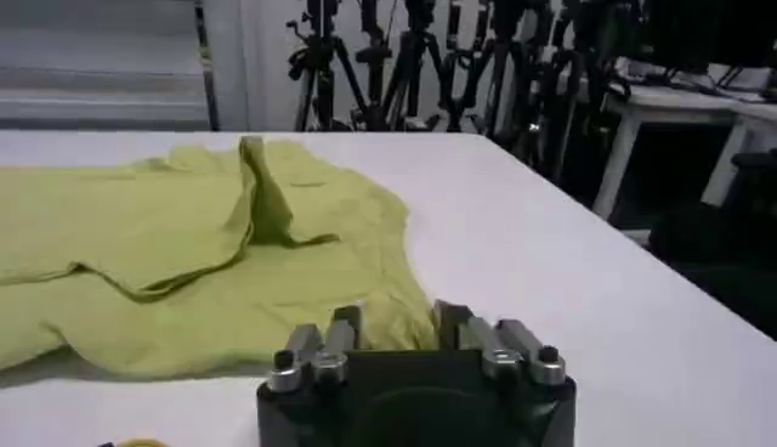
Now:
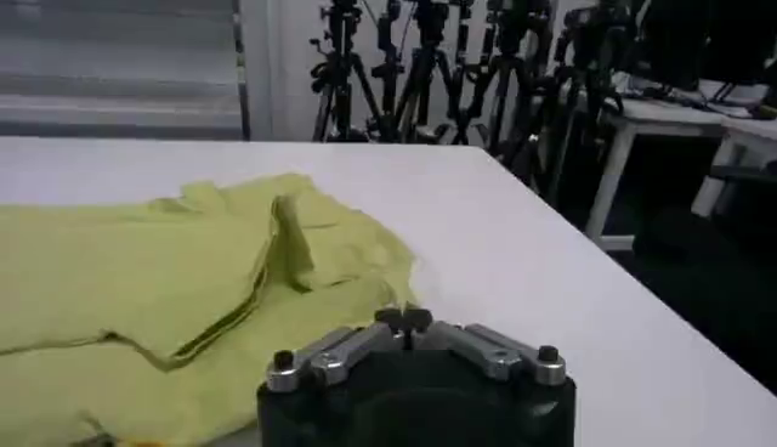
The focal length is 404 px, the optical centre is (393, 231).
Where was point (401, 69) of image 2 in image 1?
[388, 54]
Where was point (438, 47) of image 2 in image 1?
[428, 30]
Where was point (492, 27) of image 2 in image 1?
[485, 8]
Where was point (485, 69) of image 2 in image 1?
[478, 55]
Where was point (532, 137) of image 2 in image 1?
[532, 127]
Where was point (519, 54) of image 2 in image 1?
[515, 36]
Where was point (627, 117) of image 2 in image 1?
[633, 103]
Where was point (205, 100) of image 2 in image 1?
[170, 90]
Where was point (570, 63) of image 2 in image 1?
[569, 47]
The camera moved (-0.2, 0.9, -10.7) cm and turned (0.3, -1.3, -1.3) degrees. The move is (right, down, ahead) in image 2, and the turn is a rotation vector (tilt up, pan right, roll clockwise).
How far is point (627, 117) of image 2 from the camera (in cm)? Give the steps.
Match in image 1: (633, 103)
Lens distortion: small
With the camera's turn undone = (633, 103) rotated by (-0.3, 1.3, 1.3) degrees = (648, 109)
Shift in x = 648 - 627 = 21 px
Pixels from centre = 648 - 393 = 255 px
Depth = (focal length · move right - pixels from centre · move ahead) / shift = (404 · (-0.2) - 255 · (-10.7)) / 21 = (-80.8 - (-2728.5)) / 21 = 2647.7 / 21 = 126.1 cm
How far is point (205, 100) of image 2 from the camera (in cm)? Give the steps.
Match in image 1: (170, 90)
Lens distortion: small
With the camera's turn undone = (170, 90) rotated by (-0.3, 1.3, 1.3) degrees = (185, 89)
Shift in x = 185 - 205 = -20 px
Pixels from centre = 185 - 393 = -208 px
Depth = (focal length · move right - pixels from centre · move ahead) / shift = (404 · (-0.2) - (-208) · (-10.7)) / (-20) = (-80.8 - 2225.6) / (-20) = -2306.4 / (-20) = 115.3 cm
